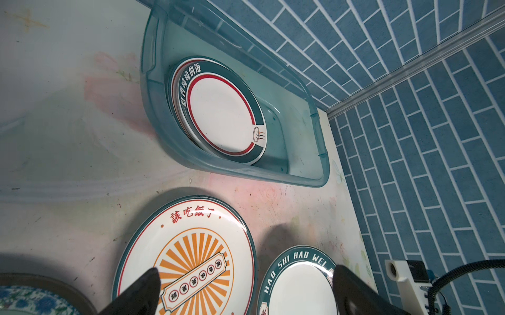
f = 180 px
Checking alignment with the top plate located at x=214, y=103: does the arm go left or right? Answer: Left, I think.
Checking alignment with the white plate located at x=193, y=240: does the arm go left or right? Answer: Left, I think.
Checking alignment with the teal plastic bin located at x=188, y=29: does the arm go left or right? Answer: Left, I think.
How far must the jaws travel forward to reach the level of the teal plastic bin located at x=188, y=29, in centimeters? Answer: Roughly 36.0 cm ahead of the tips.
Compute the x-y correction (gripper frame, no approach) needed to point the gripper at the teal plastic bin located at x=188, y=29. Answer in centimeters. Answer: Move 11.4 cm to the left and 16.1 cm up.
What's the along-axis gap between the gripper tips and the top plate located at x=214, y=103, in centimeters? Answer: About 26.5 cm along the axis.
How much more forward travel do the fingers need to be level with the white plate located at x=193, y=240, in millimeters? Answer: About 109 mm along the axis.
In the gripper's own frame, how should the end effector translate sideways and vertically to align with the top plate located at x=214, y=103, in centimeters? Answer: In gripper coordinates, pointing the fingers straight at the top plate located at x=214, y=103 calls for a shift of 5.7 cm to the left and 4.4 cm up.
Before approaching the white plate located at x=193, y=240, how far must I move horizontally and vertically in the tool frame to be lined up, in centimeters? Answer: To center the white plate located at x=193, y=240 on the tool axis, the gripper moves 7.1 cm to the left and 9.9 cm down.
